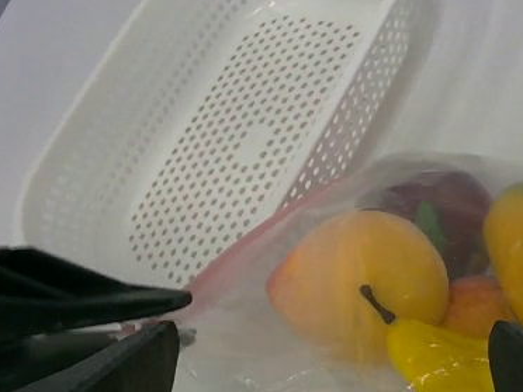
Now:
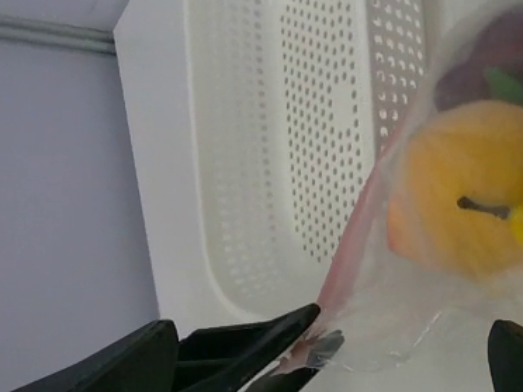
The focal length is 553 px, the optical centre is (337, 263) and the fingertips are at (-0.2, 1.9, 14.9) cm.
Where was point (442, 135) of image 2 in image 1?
[384, 227]
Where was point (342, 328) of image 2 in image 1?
[197, 330]
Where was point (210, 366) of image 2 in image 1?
[37, 288]
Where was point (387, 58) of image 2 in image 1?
[331, 137]
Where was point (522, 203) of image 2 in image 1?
[408, 319]
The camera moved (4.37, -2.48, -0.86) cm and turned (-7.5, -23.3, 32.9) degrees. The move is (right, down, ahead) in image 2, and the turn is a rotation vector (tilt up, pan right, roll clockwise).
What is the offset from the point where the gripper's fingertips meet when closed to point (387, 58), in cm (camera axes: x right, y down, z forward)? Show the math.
Same point in image 1: (331, 137)
Lens distortion: small
Corrected for the turn = (331, 137) rotated by (7.5, 23.3, -32.9) degrees = (460, 11)
Shift in x = 460 - 387 = 73 px
Pixels from centre = 460 - 337 = 123 px
Depth = (focal length * move right - pixels from centre * move ahead) / shift = (553 * 4.37 - 123 * (-0.86)) / 73 = (2416.61 - (-105.78)) / 73 = 2522.39 / 73 = 34.6 cm
Right of the camera = (x - centre x) * depth / focal length = (387 - 337) * 34.6 / 553 = 3.1 cm
Down from the camera = (y - centre y) * depth / focal length = (58 - 263) * 34.6 / 553 = -12.8 cm
Offset = (right, down, depth) - fingertips = (3.1, -12.8, 34.6) - (-0.2, 1.9, 14.9) = (3.3, -14.7, 19.7) cm
Is that point where the fingertips would close? no
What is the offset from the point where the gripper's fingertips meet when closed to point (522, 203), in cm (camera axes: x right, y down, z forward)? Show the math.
Same point in image 1: (408, 319)
Lens distortion: small
Corrected for the turn = (408, 319) rotated by (7.5, 23.3, -32.9) degrees = (652, 127)
Shift in x = 652 - 522 = 130 px
Pixels from centre = 652 - 337 = 315 px
Depth = (focal length * move right - pixels from centre * move ahead) / shift = (553 * 4.37 - 315 * (-0.86)) / 130 = (2416.61 - (-270.9)) / 130 = 2687.51 / 130 = 20.7 cm
Right of the camera = (x - centre x) * depth / focal length = (522 - 337) * 20.7 / 553 = 6.9 cm
Down from the camera = (y - centre y) * depth / focal length = (203 - 263) * 20.7 / 553 = -2.2 cm
Offset = (right, down, depth) - fingertips = (6.9, -2.2, 20.7) - (-0.2, 1.9, 14.9) = (7.1, -4.1, 5.8) cm
Is that point where the fingertips would close? no
